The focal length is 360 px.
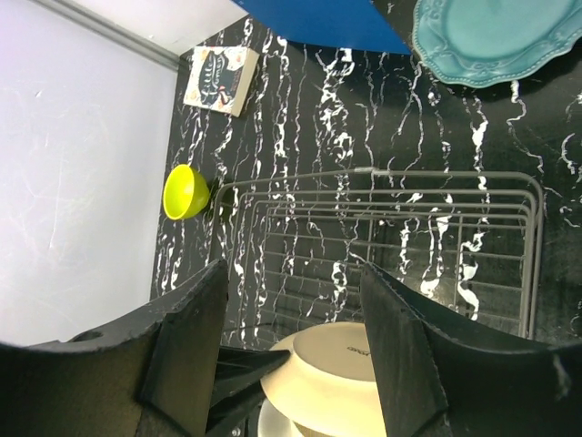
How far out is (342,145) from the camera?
0.533m

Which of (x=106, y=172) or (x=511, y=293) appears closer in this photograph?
(x=511, y=293)

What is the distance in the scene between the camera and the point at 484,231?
388 millimetres

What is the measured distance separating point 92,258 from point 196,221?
0.818 feet

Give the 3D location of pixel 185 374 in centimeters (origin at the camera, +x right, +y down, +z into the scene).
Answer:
(-2.9, 4.1, 9.5)

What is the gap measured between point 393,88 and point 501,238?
24.5 cm

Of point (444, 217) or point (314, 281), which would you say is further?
point (314, 281)

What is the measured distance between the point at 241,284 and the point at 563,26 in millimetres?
553

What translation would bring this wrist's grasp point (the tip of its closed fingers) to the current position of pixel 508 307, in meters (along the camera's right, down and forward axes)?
(0.222, 0.068, 0.214)

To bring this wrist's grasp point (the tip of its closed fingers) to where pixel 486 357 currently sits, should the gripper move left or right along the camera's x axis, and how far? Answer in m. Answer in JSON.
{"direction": "right", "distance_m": 0.029}

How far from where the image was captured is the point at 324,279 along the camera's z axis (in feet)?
1.709

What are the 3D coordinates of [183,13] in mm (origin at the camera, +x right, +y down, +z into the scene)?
(-237, -445, 750)

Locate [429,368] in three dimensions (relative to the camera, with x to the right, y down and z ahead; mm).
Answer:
(27, 30, 72)

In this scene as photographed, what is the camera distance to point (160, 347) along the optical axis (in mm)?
78

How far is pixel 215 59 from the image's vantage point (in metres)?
0.745

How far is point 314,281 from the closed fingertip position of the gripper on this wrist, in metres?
0.390

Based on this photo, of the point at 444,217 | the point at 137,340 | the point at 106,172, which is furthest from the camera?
the point at 106,172

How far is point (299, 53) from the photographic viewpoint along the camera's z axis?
2.038ft

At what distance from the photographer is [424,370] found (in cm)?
7.5

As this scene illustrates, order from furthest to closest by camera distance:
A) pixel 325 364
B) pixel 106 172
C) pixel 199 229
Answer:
pixel 106 172
pixel 199 229
pixel 325 364

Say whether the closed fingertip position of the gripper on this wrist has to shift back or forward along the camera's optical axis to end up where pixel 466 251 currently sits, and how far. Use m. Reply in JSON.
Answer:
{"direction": "forward", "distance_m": 0.248}

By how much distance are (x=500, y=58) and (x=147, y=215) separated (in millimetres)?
774

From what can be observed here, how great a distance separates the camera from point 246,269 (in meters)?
0.634

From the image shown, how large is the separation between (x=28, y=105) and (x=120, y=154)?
190mm

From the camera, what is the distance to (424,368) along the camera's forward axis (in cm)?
7.5

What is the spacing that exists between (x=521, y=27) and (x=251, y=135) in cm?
44.3
